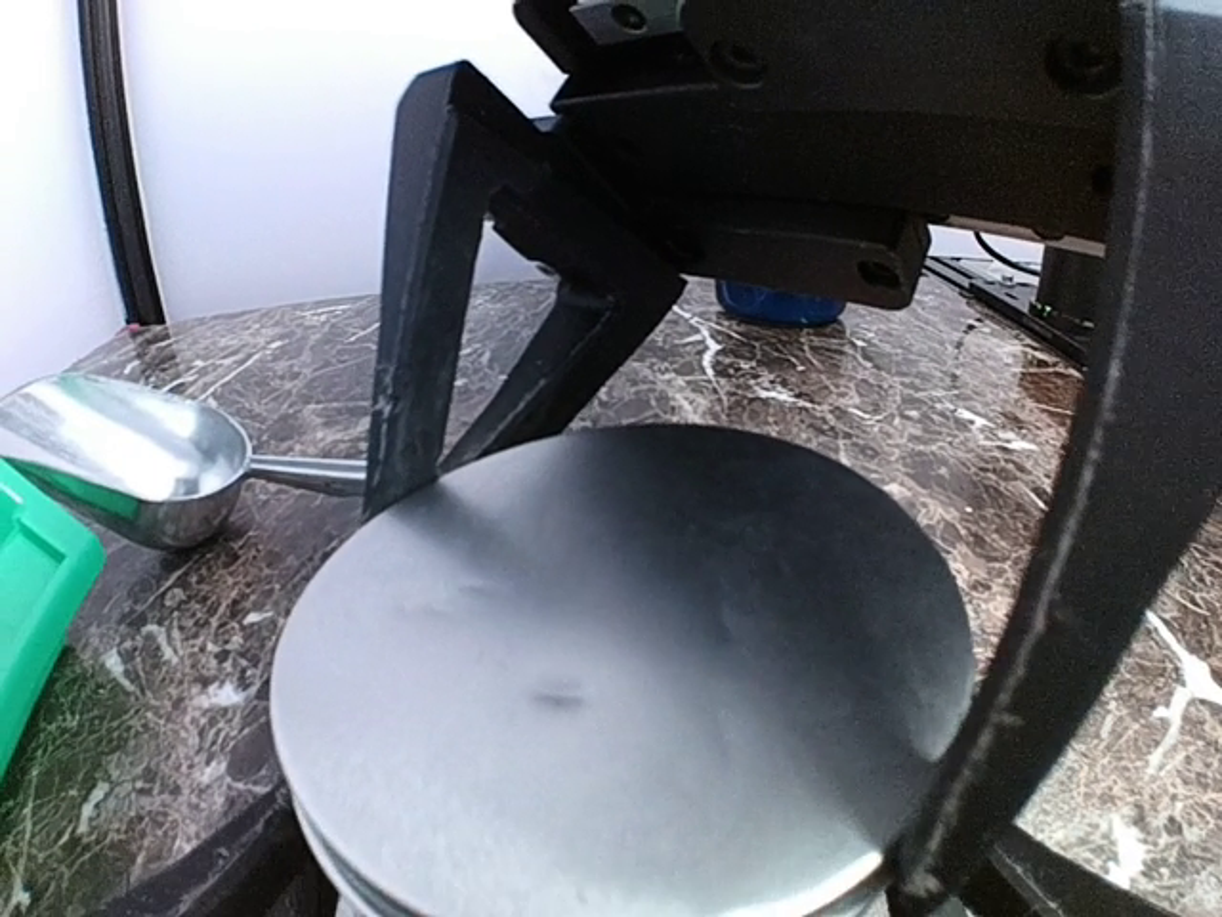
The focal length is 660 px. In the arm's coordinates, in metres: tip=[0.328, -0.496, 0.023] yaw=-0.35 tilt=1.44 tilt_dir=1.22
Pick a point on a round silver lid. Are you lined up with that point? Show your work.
Round silver lid: pixel (634, 669)
Going straight down, the gripper lands at: (611, 808)
Error right in the picture ~ 0.003 m
Error up in the picture ~ -0.006 m (measured parallel to the ground, though from here the point appears above the landing spot)
Picture right, in the arm's axes = (cos(yaw), sin(yaw)) = (cos(-0.35), sin(-0.35)) = (0.939, -0.343)
Picture up, in the arm's axes = (-sin(yaw), cos(yaw)) = (0.343, 0.939)
Move = error right * picture right + error up * picture up = 0.003 * (0.939, -0.343) + (-0.006) * (0.343, 0.939) = (0.001, -0.007) m
New position = tip + move = (0.328, -0.496) + (0.001, -0.007) = (0.329, -0.503) m
Length of the move = sqrt(0.001**2 + (-0.007)**2) = 0.007 m
Lined up (within 0.02 m)? 0.007 < 0.02, so yes
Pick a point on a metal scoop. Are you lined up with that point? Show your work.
Metal scoop: pixel (149, 463)
Going straight down, the gripper lands at: (611, 808)
Error right in the picture ~ -0.160 m
Error up in the picture ~ 0.115 m
Picture right, in the arm's axes = (cos(yaw), sin(yaw)) = (cos(-0.35), sin(-0.35)) = (0.939, -0.343)
Picture up, in the arm's axes = (-sin(yaw), cos(yaw)) = (0.343, 0.939)
Move = error right * picture right + error up * picture up = -0.160 * (0.939, -0.343) + 0.115 * (0.343, 0.939) = (-0.111, 0.163) m
New position = tip + move = (0.328, -0.496) + (-0.111, 0.163) = (0.217, -0.333) m
Length of the move = sqrt((-0.111)**2 + 0.163**2) = 0.197 m
Lined up (within 0.02 m)? 0.197 >= 0.02, so no
